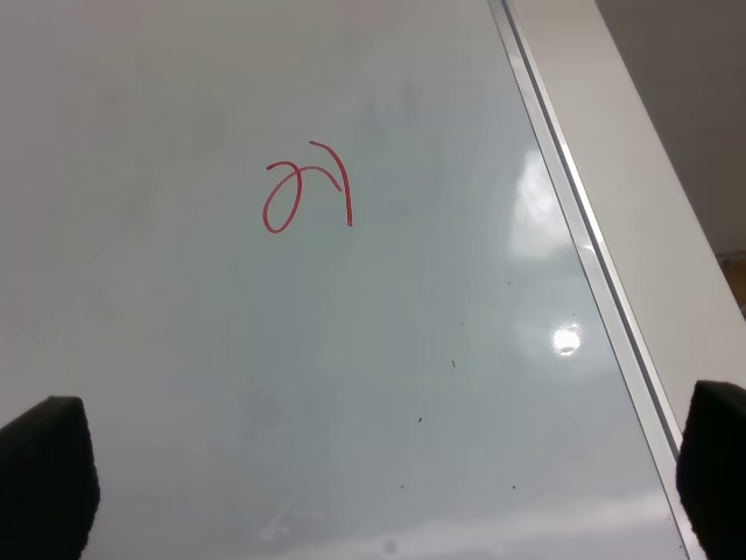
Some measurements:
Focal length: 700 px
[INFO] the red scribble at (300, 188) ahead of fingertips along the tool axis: 13.7 in
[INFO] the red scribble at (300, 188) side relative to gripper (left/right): left
